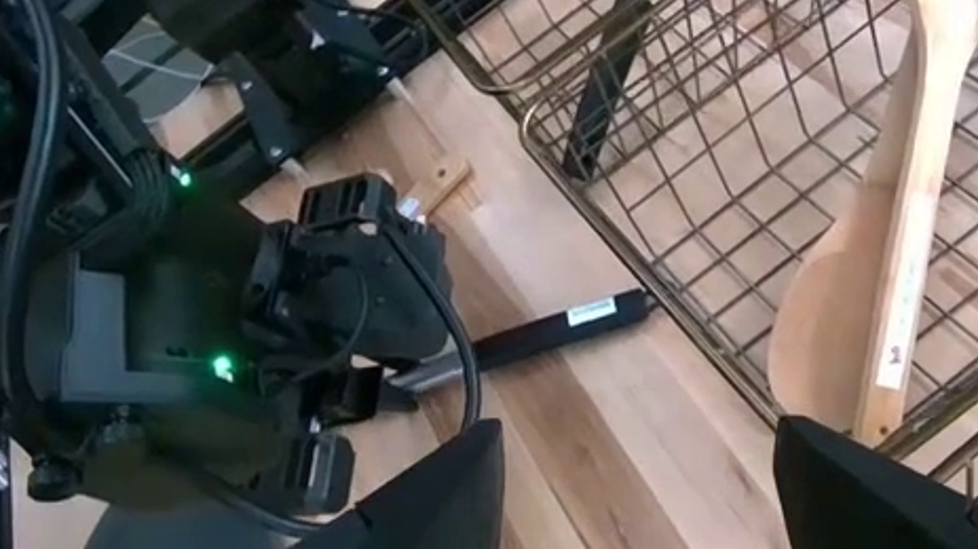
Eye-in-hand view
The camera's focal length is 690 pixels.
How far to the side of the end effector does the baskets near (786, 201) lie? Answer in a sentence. My estimate is 0.101 metres right.
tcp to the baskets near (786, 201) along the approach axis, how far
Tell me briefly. Around 0.287 metres forward.
